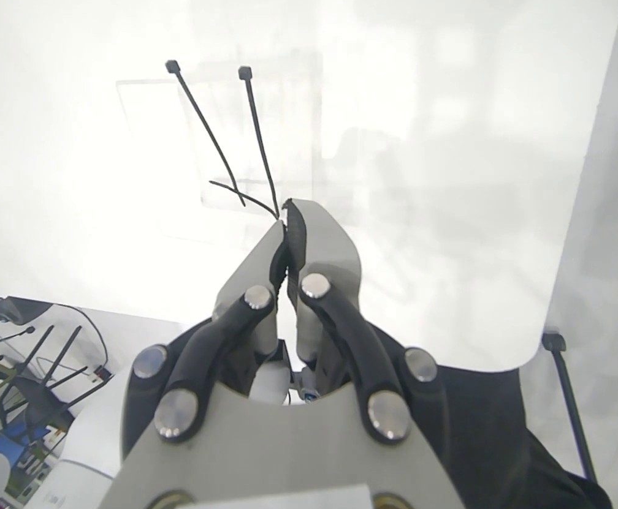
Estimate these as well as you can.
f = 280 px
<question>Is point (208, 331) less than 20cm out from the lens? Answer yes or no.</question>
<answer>yes</answer>
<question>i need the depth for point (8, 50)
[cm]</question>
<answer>18.3</answer>
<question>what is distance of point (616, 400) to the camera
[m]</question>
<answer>1.058</answer>
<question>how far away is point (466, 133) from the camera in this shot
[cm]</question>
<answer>13.0</answer>
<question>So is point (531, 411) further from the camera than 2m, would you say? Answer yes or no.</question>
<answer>no</answer>
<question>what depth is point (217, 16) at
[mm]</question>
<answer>131</answer>
